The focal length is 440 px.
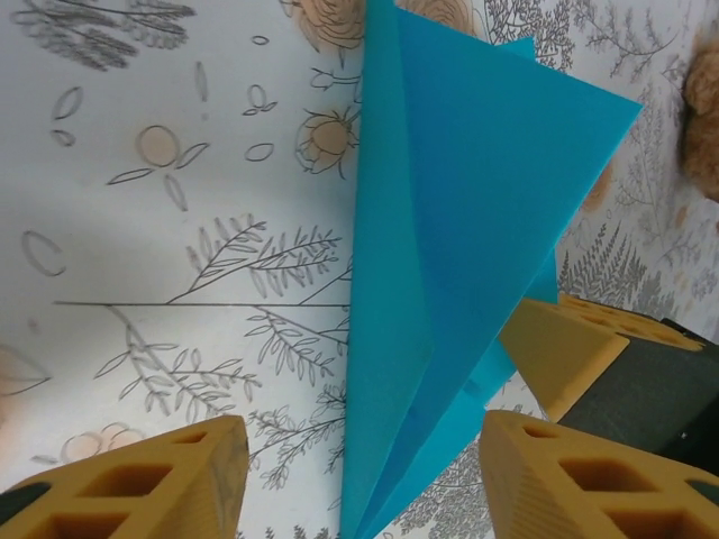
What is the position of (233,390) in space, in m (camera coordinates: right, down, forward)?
(-0.036, 0.036, 0.132)

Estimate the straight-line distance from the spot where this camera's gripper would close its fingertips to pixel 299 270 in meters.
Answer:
0.058

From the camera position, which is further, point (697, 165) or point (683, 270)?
point (683, 270)

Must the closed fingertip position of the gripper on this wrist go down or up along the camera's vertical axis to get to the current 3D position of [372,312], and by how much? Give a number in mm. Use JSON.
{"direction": "up", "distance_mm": 22}

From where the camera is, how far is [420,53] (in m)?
0.115

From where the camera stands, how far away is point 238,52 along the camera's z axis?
109 mm

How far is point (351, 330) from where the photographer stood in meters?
0.152

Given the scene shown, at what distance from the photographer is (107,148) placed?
96 millimetres

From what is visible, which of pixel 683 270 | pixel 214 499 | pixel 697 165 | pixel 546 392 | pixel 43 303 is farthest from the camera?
pixel 683 270

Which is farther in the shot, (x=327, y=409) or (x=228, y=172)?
(x=327, y=409)

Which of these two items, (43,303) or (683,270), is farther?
(683,270)

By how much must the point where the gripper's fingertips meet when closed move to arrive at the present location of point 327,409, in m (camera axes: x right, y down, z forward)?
(-0.012, 0.015, 0.065)

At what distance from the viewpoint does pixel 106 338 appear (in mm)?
106

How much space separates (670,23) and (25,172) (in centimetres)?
32.7

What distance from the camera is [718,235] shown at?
45.1 centimetres

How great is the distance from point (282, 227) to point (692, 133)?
31.2 centimetres

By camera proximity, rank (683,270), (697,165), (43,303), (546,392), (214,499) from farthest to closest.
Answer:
(683,270) > (697,165) > (546,392) > (43,303) > (214,499)

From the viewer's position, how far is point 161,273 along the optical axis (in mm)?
110

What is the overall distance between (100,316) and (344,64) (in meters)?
0.094

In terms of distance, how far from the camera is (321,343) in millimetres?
149

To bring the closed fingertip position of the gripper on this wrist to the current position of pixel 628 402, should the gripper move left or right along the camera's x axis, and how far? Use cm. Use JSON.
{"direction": "right", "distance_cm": 8.4}

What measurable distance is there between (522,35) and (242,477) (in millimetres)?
185

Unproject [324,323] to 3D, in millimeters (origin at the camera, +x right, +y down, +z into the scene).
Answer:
(-10, 18, 148)

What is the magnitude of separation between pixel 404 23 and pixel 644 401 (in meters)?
0.132

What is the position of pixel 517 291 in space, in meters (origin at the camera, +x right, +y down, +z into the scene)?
(0.040, 0.005, 0.107)

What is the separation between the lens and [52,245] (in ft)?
0.309

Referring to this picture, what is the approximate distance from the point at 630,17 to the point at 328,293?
0.725ft
